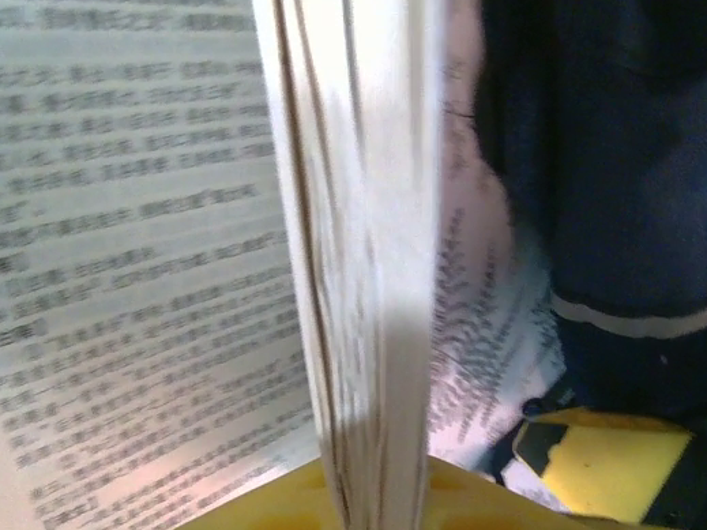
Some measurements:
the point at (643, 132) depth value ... 149 millimeters
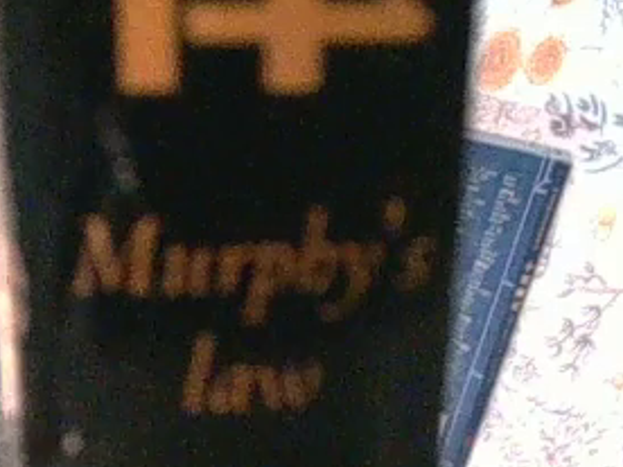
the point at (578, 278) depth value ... 434 millimeters
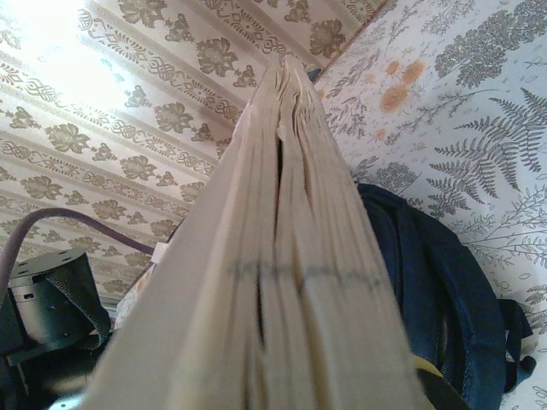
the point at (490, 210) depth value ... 314 millimeters
